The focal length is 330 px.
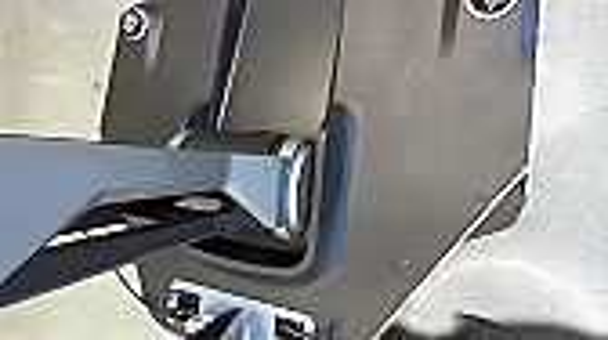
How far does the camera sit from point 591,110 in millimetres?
560

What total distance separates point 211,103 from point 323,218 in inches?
9.95

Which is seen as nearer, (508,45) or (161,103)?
(508,45)

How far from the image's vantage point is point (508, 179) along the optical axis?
348 mm

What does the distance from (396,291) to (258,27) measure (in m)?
0.438

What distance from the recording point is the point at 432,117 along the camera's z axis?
14.97 inches

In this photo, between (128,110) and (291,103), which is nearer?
(291,103)

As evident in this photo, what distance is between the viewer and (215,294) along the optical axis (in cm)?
45.3

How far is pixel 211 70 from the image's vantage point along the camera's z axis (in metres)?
0.497

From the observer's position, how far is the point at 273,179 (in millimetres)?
326

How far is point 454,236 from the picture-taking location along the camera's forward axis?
1.167 feet

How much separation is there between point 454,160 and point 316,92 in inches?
8.03

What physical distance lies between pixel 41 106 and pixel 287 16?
0.955 meters

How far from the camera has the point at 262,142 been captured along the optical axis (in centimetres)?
35.7

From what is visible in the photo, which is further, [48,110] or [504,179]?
[48,110]

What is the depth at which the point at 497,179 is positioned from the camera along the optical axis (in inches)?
13.85

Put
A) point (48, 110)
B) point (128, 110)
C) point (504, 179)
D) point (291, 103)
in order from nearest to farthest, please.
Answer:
point (504, 179) → point (291, 103) → point (128, 110) → point (48, 110)

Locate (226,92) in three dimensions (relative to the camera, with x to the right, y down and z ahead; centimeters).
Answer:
(-12.2, -12.3, 51.7)

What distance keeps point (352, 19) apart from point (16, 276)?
41.9 centimetres

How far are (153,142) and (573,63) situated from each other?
719 mm

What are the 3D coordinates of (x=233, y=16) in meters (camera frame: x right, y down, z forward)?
(-0.111, -0.245, 0.519)

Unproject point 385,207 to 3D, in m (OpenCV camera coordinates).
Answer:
(0.096, 0.044, 0.381)

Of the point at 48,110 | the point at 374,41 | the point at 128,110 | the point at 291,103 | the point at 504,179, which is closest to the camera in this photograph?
the point at 504,179
